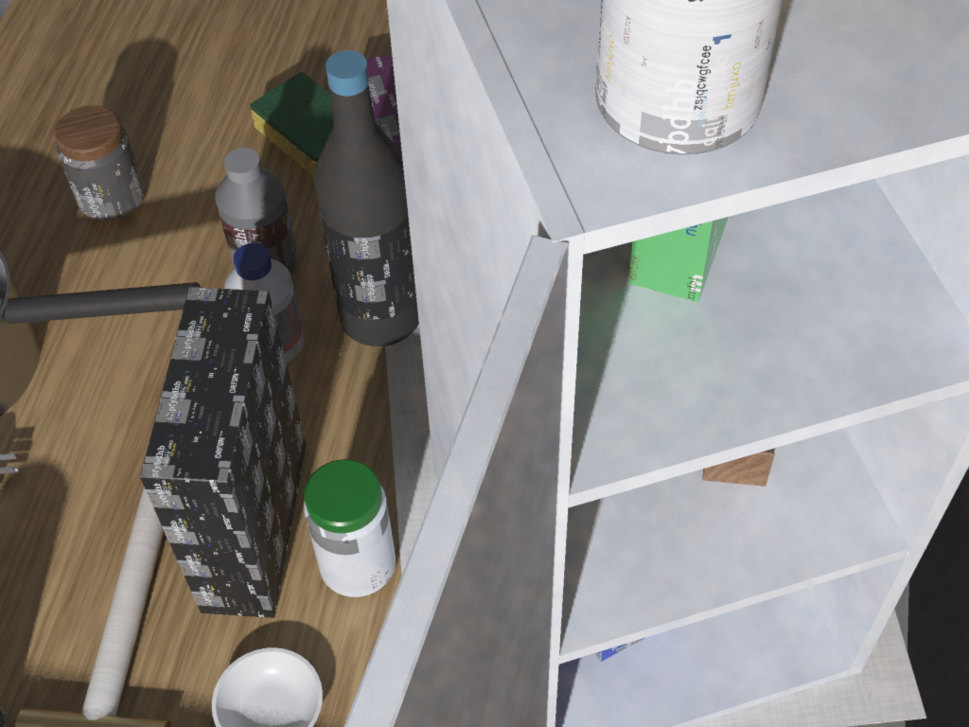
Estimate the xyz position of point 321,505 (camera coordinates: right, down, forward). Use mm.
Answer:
(-119, 104, 1002)

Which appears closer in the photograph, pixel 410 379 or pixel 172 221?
pixel 410 379

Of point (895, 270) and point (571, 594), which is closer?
point (895, 270)

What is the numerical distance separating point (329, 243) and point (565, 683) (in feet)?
1.319

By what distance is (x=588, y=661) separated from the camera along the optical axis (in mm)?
1043

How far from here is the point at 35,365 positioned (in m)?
1.223

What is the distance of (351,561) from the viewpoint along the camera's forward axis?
103.6 centimetres

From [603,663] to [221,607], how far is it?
29.9cm

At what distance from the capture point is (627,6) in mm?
483

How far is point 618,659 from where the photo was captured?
41.08 inches

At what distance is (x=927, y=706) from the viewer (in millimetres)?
1832

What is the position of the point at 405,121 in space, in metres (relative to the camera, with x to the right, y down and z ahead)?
(-0.045, -0.139, 0.789)

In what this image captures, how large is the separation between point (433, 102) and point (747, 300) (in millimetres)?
201

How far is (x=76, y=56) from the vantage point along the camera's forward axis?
145.7cm

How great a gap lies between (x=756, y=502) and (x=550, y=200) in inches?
16.95

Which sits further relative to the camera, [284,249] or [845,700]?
[284,249]

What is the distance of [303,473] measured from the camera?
115.8 cm

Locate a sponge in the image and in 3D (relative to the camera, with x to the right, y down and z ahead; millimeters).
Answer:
(296,118), at (-185, -240, 1351)

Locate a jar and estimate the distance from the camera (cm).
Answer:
(98, 162), 125.9 cm
